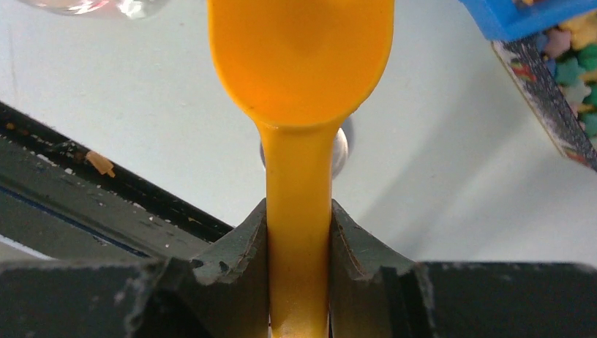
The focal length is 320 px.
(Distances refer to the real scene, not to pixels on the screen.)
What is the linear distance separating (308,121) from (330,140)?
0.010 metres

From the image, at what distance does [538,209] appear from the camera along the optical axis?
13.93 inches

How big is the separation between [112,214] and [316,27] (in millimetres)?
344

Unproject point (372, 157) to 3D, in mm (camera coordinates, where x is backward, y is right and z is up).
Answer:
(-327, 77, 12)

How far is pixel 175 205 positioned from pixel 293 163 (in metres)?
0.300

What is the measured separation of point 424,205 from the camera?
350mm

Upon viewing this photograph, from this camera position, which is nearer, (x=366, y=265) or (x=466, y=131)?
(x=366, y=265)

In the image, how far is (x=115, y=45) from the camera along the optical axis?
0.283 meters

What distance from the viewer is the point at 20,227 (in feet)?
1.146

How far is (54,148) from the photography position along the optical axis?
0.325m

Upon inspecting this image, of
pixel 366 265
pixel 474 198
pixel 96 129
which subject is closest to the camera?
pixel 366 265

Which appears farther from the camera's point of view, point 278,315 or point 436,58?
point 436,58

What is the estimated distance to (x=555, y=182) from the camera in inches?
13.42

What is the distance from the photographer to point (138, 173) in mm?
331

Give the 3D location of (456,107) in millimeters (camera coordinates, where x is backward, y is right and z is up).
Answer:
(-308, 156, 61)

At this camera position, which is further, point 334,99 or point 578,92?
point 578,92

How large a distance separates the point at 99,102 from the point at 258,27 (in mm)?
276

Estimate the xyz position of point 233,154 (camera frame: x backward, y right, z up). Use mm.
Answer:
(-325, -67, 15)

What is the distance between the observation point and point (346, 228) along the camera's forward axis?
10.2cm

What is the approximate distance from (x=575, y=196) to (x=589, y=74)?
140mm

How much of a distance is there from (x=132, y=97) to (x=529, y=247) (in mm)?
473

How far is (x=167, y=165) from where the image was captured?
1.078ft

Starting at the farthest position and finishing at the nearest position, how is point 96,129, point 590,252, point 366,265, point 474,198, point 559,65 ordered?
point 590,252
point 474,198
point 96,129
point 559,65
point 366,265
